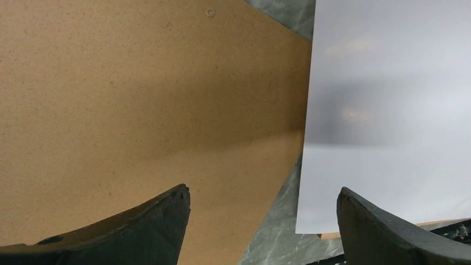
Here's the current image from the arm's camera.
Prompt: How far must I push the gripper forward so the fingertips line up with the plain white rectangular sheet near (429, 120) (centimetres)?
Response: 9.7 cm

Prompt: what's the forward distance to the brown backing sheet near (154, 91) from the fingertips along the gripper's pointing direction
(in centimetres)
Response: 5.3 cm

Prompt: How much left-right adjustment before the fingers are lined up with the brown backing sheet near (154, 91) (centimetres)?
Response: left by 6.5 cm

Prompt: How far laterally do the gripper fingers have to travel to be aligned with the plain white rectangular sheet near (429, 120) (centimetres)?
Response: right by 13.9 cm

